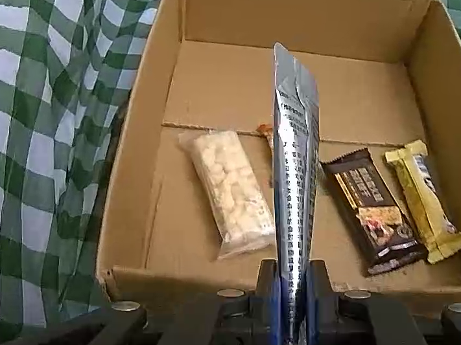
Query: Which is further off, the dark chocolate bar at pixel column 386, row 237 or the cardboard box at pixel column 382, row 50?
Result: The cardboard box.
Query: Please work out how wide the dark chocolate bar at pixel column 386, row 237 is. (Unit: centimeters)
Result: 4.6 cm.
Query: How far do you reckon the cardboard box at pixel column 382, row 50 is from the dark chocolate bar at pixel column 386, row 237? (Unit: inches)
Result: 9.8 in.
